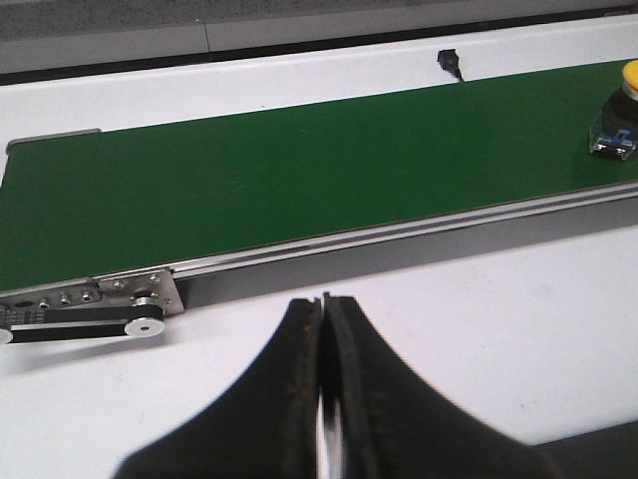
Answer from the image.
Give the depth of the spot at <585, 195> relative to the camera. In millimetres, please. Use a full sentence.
The depth of the spot at <585, 195> is 401 mm.
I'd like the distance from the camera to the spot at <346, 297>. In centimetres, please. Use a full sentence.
Measured from the camera, the spot at <346, 297> is 12.0 cm away.
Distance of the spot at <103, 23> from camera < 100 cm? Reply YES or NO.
YES
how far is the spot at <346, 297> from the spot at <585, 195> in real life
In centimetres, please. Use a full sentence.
The vector from the spot at <585, 195> to the spot at <346, 297> has a length of 35.2 cm.
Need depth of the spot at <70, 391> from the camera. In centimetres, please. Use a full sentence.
The camera sees the spot at <70, 391> at a depth of 36.4 cm.
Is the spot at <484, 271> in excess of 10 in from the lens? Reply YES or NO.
YES
